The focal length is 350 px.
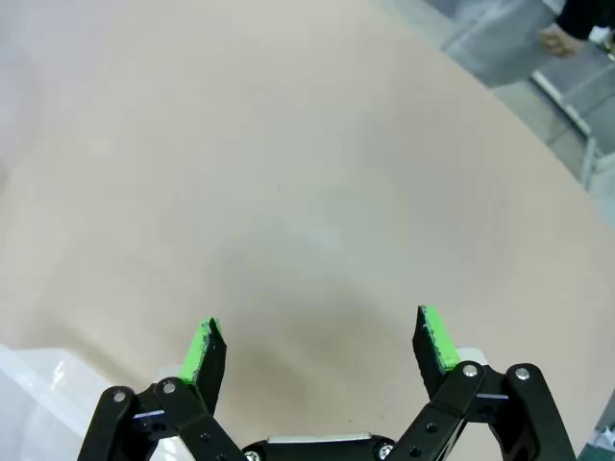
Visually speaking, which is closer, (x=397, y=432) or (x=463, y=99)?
(x=397, y=432)

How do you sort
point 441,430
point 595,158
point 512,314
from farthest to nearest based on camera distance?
point 595,158
point 512,314
point 441,430

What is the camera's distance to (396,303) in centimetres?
25.6

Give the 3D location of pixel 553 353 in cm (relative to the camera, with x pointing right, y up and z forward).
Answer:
(24.6, -11.6, 27.4)

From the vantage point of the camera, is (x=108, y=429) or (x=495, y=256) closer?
(x=108, y=429)

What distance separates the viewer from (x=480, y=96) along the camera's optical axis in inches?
11.31

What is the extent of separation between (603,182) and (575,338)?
62.11 inches

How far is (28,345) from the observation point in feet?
0.691

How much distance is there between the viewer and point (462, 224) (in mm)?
270

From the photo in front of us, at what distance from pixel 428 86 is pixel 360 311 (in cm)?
20.3

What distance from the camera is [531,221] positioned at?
282 millimetres

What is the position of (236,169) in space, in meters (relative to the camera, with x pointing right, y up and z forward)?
(-0.052, 0.050, 0.250)

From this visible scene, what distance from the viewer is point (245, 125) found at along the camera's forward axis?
254 millimetres

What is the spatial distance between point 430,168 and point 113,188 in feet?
0.823

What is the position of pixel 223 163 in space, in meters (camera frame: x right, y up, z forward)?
(-0.063, 0.055, 0.248)

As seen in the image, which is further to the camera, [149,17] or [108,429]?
[149,17]

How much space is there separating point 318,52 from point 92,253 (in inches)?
9.61

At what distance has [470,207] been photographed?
0.273 m

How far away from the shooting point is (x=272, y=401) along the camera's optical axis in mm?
236

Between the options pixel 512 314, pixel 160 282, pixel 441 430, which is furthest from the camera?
pixel 512 314

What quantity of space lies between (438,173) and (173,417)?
0.853 feet

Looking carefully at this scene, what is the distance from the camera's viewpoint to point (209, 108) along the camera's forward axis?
0.251 meters

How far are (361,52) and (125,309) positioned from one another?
0.935 feet
